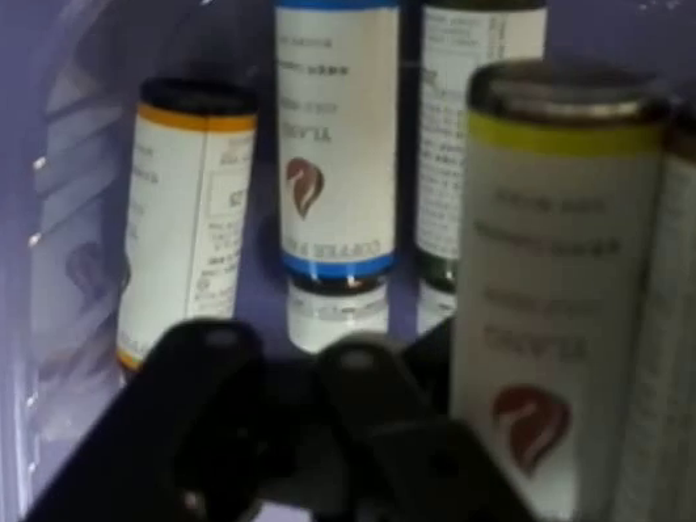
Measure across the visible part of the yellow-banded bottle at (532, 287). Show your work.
True span: about 2.1 cm
Endpoints: (459, 278), (640, 301)
Span in the image = sqrt((640 - 459)^2 + (301 - 278)^2) = 182 px
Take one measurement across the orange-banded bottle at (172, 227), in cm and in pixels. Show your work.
True span: about 2.3 cm
Endpoints: (127, 222), (243, 236)
Span in the image = sqrt((243 - 127)^2 + (236 - 222)^2) = 117 px
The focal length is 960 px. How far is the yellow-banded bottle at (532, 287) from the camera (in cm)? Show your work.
Distance = focal length * true span / span in the image = 960 * 2.1 / 182 = 11.1 cm
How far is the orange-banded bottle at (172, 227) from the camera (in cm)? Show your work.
Distance = focal length * true span / span in the image = 960 * 2.3 / 117 = 18.9 cm
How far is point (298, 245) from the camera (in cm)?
19.3
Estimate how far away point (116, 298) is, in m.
0.219
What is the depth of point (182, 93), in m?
0.185
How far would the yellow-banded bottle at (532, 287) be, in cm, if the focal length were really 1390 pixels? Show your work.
Distance = focal length * true span / span in the image = 1390 * 2.1 / 182 = 16.0 cm
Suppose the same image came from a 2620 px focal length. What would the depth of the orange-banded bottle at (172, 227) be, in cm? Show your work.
Distance = focal length * true span / span in the image = 2620 * 2.3 / 117 = 51.5 cm
